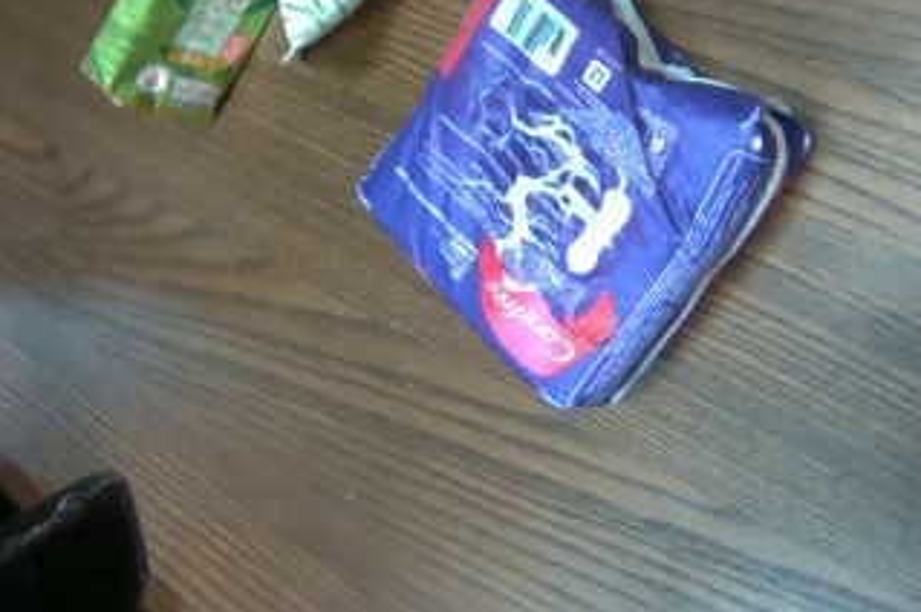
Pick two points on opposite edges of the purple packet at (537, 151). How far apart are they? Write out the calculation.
Actual size ≈ 12.2 cm
Edges: (437, 71), (705, 285)
Size in the image = √((705 − 437)² + (285 − 71)²) = 343 px
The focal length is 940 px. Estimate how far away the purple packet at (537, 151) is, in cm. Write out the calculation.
Depth = focal length × actual size / size in the image = 940 × 12.2 / 343 = 33.4 cm
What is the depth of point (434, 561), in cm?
40.5
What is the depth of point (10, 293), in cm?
54.9
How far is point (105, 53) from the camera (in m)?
0.43
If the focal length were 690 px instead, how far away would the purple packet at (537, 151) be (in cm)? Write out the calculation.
Depth = focal length × actual size / size in the image = 690 × 12.2 / 343 = 24.5 cm
